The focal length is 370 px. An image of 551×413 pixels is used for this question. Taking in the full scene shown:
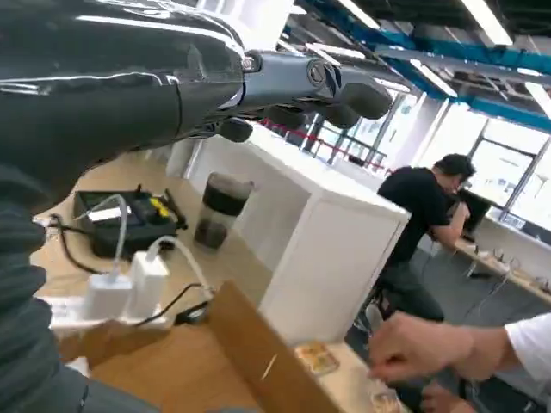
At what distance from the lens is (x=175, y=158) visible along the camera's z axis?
44.80 inches

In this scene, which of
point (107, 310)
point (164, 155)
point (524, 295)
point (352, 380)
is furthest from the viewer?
point (524, 295)

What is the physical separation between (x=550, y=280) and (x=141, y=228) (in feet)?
8.498

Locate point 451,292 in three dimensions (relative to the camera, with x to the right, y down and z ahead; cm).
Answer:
(121.7, 59.8, 246.6)

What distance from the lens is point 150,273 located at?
0.422 metres

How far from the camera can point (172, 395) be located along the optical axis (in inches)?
12.49

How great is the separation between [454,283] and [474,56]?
122.63 inches

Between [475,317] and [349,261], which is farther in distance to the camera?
[475,317]

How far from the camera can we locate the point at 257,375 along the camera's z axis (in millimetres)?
325

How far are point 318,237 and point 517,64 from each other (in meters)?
4.570

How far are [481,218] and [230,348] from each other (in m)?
2.766

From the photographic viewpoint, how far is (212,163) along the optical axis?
104.7 centimetres

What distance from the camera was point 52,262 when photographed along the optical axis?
20.22 inches

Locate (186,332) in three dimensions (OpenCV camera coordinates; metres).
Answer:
(-0.090, 0.128, 0.378)

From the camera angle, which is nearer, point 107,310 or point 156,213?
point 107,310

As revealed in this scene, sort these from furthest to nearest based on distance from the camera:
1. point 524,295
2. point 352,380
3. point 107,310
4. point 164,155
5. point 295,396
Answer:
point 524,295, point 164,155, point 352,380, point 107,310, point 295,396

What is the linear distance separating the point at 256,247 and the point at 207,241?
0.121 meters

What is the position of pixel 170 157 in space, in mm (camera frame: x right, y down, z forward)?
(-334, -158, 1198)

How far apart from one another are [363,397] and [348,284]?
160 mm

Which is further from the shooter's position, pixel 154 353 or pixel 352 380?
pixel 352 380

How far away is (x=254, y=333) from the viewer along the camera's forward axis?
0.337m

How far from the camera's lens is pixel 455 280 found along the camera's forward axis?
2472 millimetres

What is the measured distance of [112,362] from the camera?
0.339m
